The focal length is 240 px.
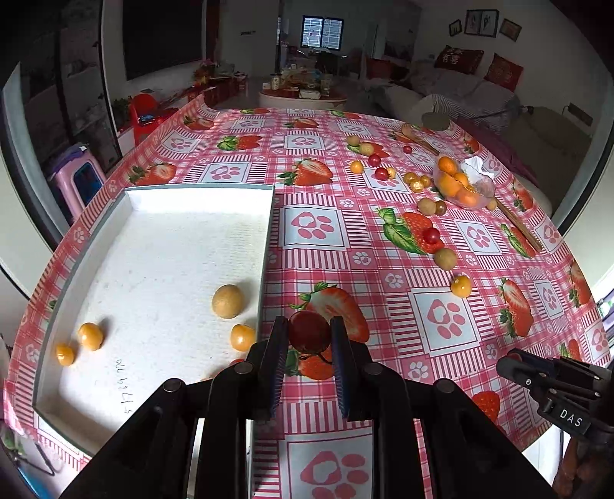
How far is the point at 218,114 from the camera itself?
51.9cm

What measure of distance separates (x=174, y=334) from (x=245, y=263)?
0.310 feet

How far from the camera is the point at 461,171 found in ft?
1.186

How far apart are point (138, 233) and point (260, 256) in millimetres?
160

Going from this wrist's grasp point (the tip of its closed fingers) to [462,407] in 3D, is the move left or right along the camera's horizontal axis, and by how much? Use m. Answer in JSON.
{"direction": "right", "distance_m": 0.045}

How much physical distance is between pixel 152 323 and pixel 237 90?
4.033 m

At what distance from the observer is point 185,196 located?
0.252 m

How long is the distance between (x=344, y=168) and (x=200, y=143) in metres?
0.295

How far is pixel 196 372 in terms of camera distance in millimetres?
150

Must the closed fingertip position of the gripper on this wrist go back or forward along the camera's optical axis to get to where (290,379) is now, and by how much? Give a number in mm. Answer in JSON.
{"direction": "forward", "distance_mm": 29}

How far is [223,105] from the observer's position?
8.048ft

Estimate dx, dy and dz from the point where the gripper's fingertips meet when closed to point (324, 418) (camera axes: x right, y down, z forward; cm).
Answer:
(1.1, 7.7, 1.2)

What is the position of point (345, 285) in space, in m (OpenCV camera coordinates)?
(0.034, 0.021, 0.219)

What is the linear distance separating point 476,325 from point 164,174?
0.482 meters

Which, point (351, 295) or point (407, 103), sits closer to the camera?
point (351, 295)

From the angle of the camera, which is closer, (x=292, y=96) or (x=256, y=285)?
(x=256, y=285)

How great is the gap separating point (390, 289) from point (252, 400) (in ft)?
0.606

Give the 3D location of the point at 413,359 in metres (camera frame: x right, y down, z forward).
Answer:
(0.089, 0.082, 0.176)

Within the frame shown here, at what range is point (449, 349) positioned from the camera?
181 millimetres

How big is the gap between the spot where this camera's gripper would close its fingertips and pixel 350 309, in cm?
8.1

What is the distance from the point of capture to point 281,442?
129mm

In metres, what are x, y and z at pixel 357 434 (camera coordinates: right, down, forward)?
(0.035, 0.124, 0.136)

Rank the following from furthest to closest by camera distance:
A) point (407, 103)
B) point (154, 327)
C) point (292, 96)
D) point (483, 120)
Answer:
point (407, 103)
point (292, 96)
point (483, 120)
point (154, 327)

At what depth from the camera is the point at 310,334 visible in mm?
108

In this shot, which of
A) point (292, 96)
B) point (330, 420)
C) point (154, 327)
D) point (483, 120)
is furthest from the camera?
point (292, 96)

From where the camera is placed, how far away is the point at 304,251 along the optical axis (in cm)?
23.9

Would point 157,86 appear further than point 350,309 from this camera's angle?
Yes
